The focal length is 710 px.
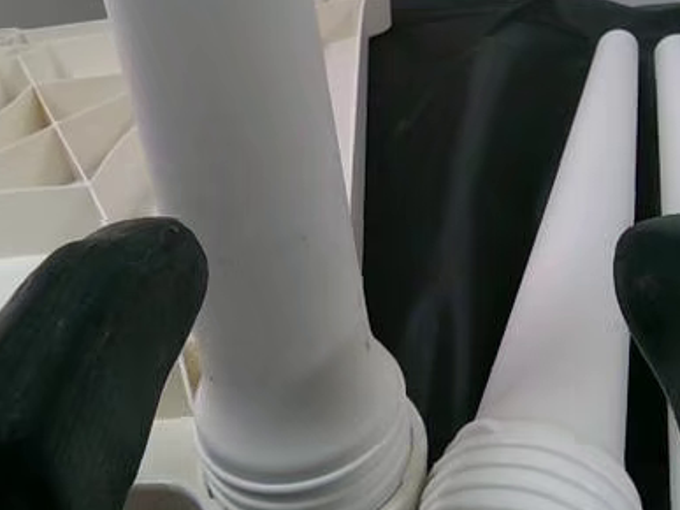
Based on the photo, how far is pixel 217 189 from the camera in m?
0.133

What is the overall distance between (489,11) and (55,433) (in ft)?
1.790

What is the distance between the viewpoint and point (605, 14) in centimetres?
51.3

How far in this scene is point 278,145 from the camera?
133mm

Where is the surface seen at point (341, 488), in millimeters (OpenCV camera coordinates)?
(0, 50, 159)

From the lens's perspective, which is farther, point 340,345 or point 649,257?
point 340,345

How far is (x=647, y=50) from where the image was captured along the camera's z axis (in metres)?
0.503

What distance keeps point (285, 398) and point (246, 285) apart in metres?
0.027

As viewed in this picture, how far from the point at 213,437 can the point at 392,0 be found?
0.487 metres

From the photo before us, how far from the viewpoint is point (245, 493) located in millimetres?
162

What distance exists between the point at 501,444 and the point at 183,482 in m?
0.078

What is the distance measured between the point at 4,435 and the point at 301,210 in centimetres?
8.5

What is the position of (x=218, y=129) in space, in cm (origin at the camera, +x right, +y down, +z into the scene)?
(-2.2, -2.3, 12.8)

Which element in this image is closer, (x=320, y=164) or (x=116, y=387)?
(x=116, y=387)

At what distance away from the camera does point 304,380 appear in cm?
15.2

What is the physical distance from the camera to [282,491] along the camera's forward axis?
15.9cm

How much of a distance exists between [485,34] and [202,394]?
45.6cm

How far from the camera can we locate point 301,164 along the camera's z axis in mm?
137

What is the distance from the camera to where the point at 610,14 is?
1.678 ft

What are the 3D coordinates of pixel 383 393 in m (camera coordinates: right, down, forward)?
(0.010, 0.031, 0.165)
